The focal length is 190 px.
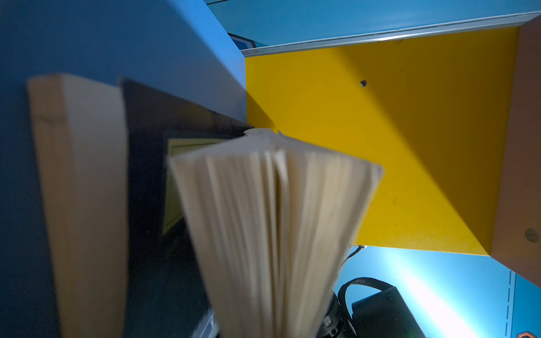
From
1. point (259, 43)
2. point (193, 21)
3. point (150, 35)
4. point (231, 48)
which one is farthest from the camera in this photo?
point (259, 43)

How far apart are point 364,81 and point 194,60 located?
166 mm

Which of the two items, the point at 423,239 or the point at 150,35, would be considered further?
the point at 423,239

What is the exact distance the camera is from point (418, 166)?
192 mm

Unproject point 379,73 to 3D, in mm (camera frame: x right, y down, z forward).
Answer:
(117, -87, 190)

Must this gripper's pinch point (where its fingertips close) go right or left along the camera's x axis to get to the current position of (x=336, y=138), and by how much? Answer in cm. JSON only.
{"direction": "right", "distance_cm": 8.0}

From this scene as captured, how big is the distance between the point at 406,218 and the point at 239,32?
50.5 cm

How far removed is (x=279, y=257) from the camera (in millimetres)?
60

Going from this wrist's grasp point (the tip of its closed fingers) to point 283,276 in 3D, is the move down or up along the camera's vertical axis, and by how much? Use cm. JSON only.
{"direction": "up", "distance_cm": 1.8}

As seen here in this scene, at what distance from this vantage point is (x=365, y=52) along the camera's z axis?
191 millimetres

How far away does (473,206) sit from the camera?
0.609 ft

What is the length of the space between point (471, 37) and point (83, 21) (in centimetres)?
27.9

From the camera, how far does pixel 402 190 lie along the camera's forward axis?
197 mm

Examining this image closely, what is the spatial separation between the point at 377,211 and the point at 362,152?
0.06 meters

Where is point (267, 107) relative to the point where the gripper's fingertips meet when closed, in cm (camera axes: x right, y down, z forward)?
(0.5, -11.3, 12.3)

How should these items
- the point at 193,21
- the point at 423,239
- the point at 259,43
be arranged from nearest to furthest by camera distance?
1. the point at 193,21
2. the point at 423,239
3. the point at 259,43

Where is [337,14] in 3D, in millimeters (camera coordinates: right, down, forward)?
(164, -314, 420)

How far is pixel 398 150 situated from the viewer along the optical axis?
194 mm

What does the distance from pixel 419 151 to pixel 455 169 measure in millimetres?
36

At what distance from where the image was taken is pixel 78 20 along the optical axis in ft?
0.19

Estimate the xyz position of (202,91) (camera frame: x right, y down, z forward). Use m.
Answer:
(-0.041, -0.047, 0.128)

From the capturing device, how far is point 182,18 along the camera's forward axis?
10.7 centimetres

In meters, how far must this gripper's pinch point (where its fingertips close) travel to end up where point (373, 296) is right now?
0.22

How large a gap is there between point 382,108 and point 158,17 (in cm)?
20.0

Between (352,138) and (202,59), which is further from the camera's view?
(352,138)

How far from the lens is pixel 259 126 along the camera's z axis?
0.22m
